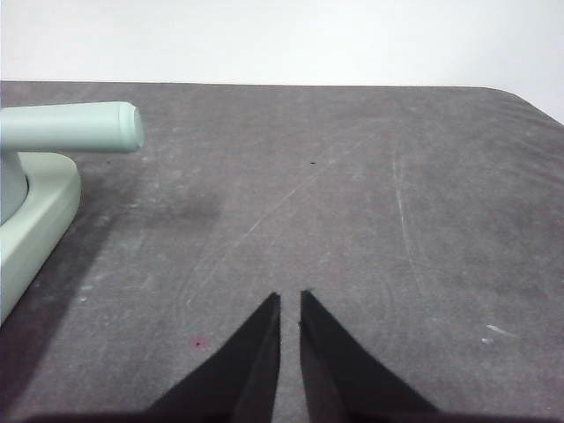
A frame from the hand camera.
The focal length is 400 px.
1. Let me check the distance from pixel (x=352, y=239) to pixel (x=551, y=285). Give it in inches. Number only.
6.1
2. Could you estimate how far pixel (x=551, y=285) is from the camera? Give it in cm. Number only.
30.8
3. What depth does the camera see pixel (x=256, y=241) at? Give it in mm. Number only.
336
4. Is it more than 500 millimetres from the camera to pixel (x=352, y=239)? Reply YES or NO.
NO
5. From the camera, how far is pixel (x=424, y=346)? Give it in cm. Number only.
25.5
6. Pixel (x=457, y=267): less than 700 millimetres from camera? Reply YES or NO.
YES
